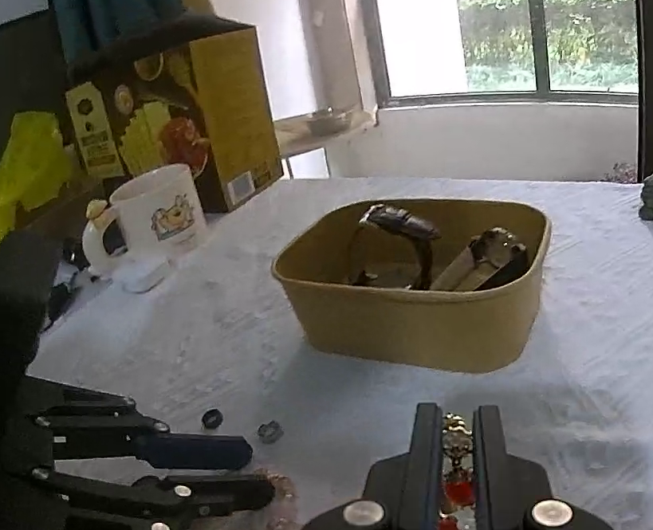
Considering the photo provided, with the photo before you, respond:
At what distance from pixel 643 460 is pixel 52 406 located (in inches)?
10.97

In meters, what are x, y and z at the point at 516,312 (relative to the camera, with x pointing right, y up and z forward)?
(0.097, -0.025, 0.237)

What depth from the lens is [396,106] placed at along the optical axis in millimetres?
2160

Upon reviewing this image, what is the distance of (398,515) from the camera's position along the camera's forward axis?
74 mm

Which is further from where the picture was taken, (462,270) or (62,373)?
(62,373)

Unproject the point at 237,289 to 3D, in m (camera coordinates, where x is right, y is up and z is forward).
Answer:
(-0.077, -0.020, 0.418)

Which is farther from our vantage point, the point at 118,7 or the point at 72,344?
the point at 118,7

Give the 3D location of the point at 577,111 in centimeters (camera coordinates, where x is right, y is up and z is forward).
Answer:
(95.1, 62.5, 166.7)

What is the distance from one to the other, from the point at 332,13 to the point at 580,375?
2122 millimetres

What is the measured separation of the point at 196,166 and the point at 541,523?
1.904ft

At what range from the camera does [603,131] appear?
1642 millimetres

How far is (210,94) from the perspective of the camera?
0.544m

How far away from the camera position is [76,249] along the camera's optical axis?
0.566m

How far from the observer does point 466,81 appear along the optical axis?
201.5 cm

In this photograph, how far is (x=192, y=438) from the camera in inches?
8.95

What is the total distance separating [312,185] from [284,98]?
1.496 m

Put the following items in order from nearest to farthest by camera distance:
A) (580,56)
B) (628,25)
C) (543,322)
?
(543,322)
(628,25)
(580,56)

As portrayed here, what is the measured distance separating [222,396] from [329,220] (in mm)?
149

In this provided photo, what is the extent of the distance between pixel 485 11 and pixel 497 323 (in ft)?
6.525

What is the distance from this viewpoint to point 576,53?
1668 mm

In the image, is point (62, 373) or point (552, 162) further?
point (552, 162)

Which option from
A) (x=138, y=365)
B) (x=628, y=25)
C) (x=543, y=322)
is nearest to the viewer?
(x=543, y=322)

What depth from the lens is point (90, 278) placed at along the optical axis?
52.8 cm
